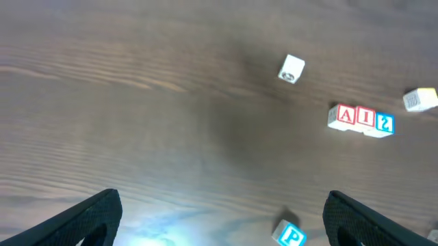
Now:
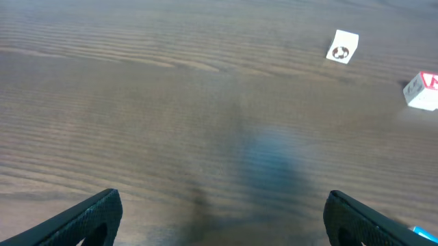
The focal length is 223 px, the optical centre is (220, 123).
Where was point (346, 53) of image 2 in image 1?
[292, 78]
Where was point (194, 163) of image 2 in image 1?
[169, 175]
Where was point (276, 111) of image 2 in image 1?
[229, 132]
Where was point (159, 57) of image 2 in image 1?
[138, 78]
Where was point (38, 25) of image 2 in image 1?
[24, 37]
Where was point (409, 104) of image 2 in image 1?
[329, 125]
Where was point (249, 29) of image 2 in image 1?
[217, 42]
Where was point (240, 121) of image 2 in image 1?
[201, 142]
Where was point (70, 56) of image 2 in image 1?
[63, 76]
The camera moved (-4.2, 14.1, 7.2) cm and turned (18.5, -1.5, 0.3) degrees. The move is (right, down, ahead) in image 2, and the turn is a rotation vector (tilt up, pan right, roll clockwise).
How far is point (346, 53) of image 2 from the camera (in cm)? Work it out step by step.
Match in image 1: (292, 78)
Lens distortion: small
Without the rotation = (292, 78) rotated by (-18.5, 1.5, -0.3) degrees = (298, 150)
Disparity in y = 150 - 53 = 97 px
Pixels from centre = 150 - 123 = 27 px
Depth = (focal length * move down - pixels from centre * move ahead) / disparity = (223 * 14.1 - 27 * 7.2) / 97 = (3144.3 - 194.4) / 97 = 2949.9 / 97 = 30.4 cm
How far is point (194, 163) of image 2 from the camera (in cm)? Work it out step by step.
Match in image 1: (169, 175)
Lens distortion: small
Without the rotation = (169, 175) rotated by (-18.5, 1.5, -0.3) degrees = (169, 260)
Disparity in y = 260 - 163 = 97 px
Pixels from centre = 260 - 123 = 137 px
Depth = (focal length * move down - pixels from centre * move ahead) / disparity = (223 * 14.1 - 137 * 7.2) / 97 = (3144.3 - 986.4) / 97 = 2157.9 / 97 = 22.2 cm
